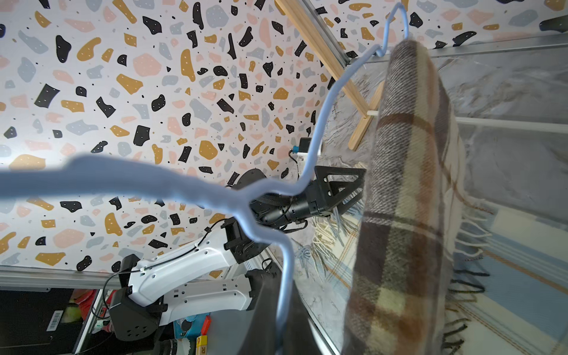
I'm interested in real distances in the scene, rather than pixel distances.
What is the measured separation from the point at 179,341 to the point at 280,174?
2.375ft

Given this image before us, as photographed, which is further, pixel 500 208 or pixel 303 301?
pixel 303 301

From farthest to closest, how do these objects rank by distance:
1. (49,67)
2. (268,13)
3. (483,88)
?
1. (268,13)
2. (49,67)
3. (483,88)

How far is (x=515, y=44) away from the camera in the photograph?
40.9 centimetres

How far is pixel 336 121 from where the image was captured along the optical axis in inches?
27.53

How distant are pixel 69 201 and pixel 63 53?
0.35 m

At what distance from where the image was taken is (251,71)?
65.8 cm

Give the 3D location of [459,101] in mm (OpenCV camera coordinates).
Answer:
(403, -157, 444)

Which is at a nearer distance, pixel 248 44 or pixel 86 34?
pixel 86 34

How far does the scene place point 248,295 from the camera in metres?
0.49

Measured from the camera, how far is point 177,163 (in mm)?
643

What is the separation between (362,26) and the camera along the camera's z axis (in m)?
0.62

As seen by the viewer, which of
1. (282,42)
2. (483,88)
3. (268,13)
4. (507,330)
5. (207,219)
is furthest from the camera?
(207,219)

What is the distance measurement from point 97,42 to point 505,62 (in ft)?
2.97

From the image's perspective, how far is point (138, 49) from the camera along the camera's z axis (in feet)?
1.68

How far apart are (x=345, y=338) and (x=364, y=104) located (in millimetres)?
560

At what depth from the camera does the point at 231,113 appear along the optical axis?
0.67 meters

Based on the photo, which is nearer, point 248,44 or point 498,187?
point 498,187

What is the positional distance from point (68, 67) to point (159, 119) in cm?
20.3

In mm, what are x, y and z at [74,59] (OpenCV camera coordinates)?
(-482, -254, 465)

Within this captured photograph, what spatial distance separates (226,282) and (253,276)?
0.07 meters

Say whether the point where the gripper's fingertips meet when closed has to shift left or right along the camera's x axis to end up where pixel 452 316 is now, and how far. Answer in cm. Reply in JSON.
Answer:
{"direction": "right", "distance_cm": 28.8}

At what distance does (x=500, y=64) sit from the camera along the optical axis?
16.27 inches

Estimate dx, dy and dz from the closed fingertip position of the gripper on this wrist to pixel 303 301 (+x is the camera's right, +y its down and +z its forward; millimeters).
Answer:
(65, 277, 464)

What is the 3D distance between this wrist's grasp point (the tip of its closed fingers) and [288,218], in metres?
0.27

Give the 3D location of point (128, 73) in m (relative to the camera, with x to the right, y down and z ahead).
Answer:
(-0.394, -0.250, 0.518)

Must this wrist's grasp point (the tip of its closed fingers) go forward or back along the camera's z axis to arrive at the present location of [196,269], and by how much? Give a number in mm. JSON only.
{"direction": "forward", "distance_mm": 263}
